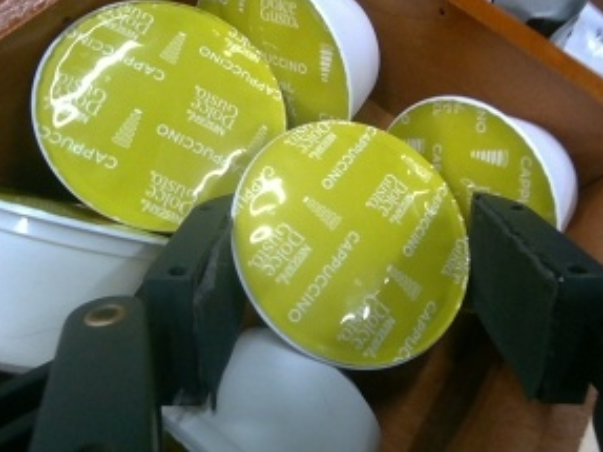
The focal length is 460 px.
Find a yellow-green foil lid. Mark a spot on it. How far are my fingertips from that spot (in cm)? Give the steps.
Where the fingertips would meet: pixel (352, 230), depth ≈ 11.4 cm
Yellow-green foil lid: pixel (347, 242), depth ≈ 8.0 cm
Forward = object depth - fingertip depth = 8.0 - 11.4 = -3.4 cm
Right of the fingertips ≈ -0.4 cm
Down from the fingertips ≈ 0.0 cm
Distance = √(forward² + right² + down²) = √((-3.4)² + (-0.4)² + 0.0²) = 3.4 cm
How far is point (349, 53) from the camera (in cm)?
10.4
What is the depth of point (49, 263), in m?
0.07
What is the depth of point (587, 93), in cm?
10.5
